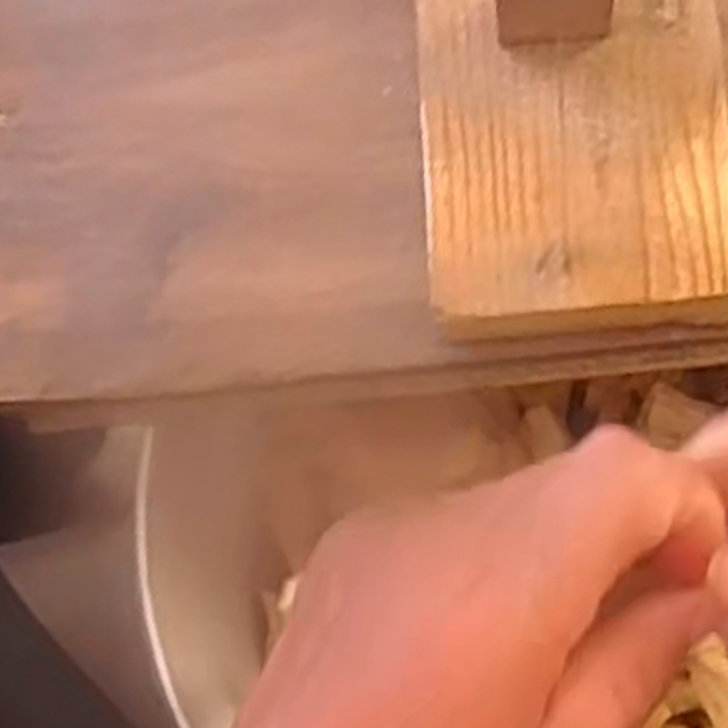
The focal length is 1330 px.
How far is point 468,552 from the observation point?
0.243 metres

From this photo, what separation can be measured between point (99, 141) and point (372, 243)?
0.091 m

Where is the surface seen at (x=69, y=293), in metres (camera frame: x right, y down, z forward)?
(-0.086, -0.020, 0.410)

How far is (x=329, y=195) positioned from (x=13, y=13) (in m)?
0.117

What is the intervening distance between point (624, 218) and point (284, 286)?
0.104 metres

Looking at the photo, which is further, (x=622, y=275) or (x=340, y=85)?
(x=340, y=85)

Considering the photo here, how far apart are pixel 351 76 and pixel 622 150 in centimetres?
9.2

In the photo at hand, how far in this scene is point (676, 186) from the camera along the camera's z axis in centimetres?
37.4

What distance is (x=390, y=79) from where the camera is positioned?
1.367 ft

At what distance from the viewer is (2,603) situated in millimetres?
362

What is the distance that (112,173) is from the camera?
0.421 m

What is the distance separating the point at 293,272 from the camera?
0.405 m

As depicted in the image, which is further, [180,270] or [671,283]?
[180,270]

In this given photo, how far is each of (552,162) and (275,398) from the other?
106 millimetres

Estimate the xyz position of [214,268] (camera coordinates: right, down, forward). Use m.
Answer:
(-0.044, -0.028, 0.409)

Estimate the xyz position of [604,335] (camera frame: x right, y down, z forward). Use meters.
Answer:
(0.070, -0.008, 0.381)

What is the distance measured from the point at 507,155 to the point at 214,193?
93mm

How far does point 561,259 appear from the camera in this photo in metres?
0.372

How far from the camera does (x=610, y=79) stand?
0.384 m

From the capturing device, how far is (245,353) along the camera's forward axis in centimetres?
39.9
